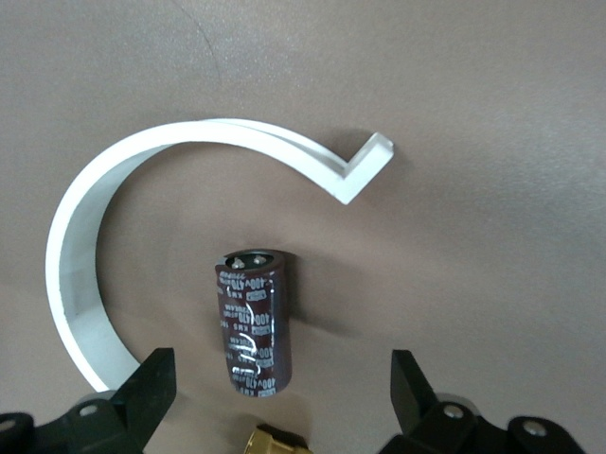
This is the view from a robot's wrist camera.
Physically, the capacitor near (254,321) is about 6.6 cm in length.
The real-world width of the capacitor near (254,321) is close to 2.9 cm.
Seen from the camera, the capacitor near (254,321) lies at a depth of 15.3 cm.
